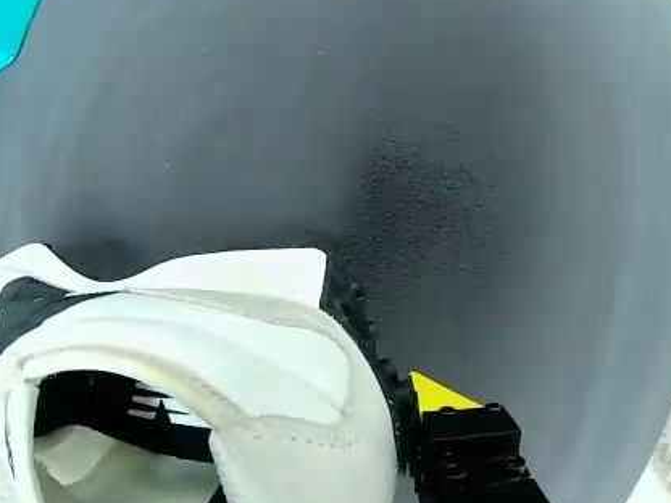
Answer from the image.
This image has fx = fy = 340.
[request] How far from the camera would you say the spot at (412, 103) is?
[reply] That's 173 millimetres.
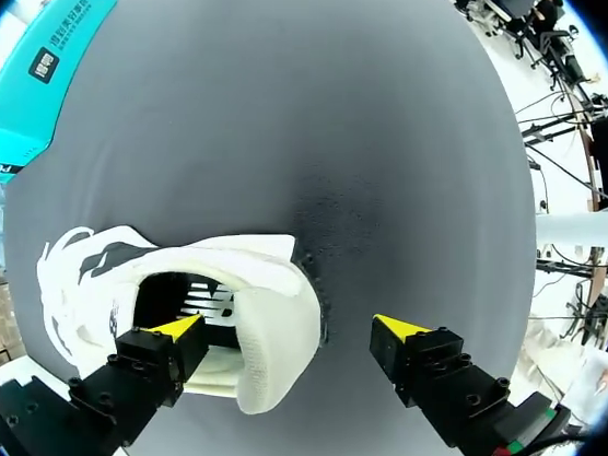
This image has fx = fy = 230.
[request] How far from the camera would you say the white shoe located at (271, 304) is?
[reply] That's 78 millimetres.
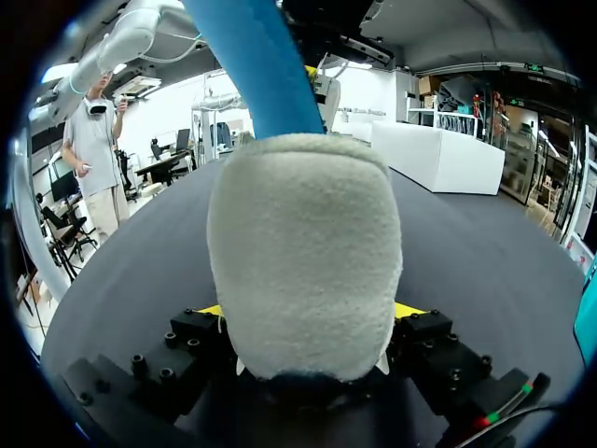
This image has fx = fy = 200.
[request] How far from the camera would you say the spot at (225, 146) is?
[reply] That's 2358 millimetres.
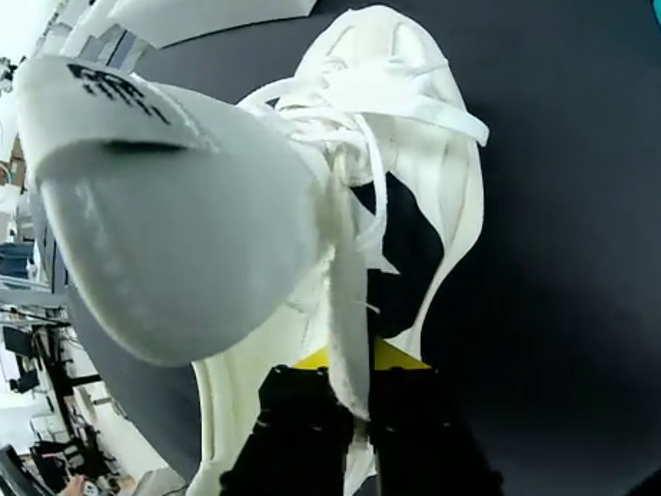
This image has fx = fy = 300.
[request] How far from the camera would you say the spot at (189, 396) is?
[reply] That's 314 millimetres.
